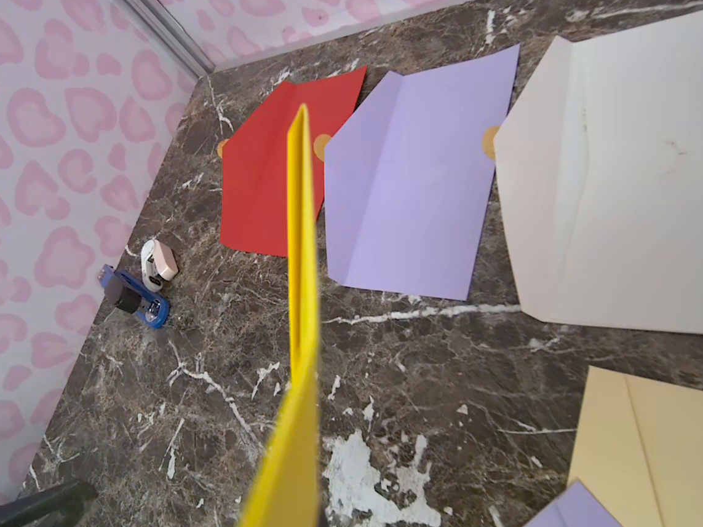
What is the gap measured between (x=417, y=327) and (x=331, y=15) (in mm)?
426

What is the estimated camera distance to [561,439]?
264 mm

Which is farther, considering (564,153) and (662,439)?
(564,153)

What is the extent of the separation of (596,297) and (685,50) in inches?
6.93

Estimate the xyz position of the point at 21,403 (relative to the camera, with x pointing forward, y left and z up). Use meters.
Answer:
(0.543, 0.493, -0.194)

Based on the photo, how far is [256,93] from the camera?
588 mm

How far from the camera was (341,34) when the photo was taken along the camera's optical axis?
0.545 meters

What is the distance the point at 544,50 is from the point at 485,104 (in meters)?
0.059

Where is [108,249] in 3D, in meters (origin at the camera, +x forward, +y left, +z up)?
(0.631, 0.399, 0.021)

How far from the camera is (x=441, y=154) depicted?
0.390 meters

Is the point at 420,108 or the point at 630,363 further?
the point at 420,108

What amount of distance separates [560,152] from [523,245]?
0.082 meters

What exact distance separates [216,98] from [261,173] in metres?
0.218

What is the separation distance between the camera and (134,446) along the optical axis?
430 millimetres

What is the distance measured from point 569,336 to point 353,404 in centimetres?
15.8

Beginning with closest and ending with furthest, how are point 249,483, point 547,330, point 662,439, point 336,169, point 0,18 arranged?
point 662,439 → point 547,330 → point 249,483 → point 336,169 → point 0,18

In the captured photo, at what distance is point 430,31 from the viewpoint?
46.4cm

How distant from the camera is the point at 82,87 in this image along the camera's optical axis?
0.578 metres

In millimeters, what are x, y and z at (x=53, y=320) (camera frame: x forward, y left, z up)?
(572, 456, -81)

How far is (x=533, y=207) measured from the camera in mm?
315

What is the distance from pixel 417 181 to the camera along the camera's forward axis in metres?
0.391

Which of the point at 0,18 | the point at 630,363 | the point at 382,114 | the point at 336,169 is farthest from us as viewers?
the point at 0,18

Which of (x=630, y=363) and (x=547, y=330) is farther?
(x=547, y=330)
